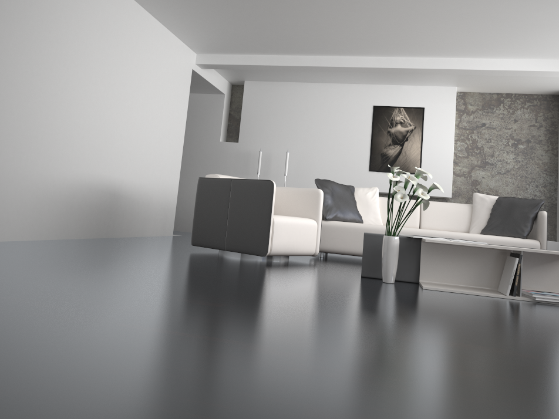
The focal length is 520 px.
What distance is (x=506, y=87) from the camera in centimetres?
725

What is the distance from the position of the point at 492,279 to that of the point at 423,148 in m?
4.24

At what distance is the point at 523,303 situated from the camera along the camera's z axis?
123 inches

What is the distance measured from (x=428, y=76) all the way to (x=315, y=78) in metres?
1.65

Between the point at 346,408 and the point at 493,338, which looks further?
the point at 493,338

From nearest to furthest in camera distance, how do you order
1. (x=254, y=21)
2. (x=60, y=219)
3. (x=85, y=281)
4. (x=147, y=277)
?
(x=85, y=281) → (x=147, y=277) → (x=60, y=219) → (x=254, y=21)

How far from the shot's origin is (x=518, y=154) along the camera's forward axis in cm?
751

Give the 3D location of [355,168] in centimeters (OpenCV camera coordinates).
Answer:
(114, -62, 775)

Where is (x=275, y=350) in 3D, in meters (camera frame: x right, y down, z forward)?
(-0.01, 0.39, 1.50)

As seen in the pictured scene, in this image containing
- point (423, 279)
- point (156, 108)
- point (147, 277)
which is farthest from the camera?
point (156, 108)

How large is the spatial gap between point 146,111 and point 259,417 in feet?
17.1

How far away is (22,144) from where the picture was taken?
12.9ft

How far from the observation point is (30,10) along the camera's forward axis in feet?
12.5

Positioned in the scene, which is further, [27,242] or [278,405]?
[27,242]

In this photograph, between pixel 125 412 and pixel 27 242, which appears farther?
pixel 27 242

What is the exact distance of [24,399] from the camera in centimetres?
98

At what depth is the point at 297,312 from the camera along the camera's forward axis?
2126 mm

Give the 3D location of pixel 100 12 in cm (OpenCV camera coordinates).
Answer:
(-169, -186, 469)

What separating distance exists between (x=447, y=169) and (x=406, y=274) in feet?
13.7

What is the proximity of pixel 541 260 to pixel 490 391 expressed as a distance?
2540mm

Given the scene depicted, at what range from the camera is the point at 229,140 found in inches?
334

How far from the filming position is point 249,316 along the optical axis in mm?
1956

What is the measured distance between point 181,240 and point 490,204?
345 centimetres
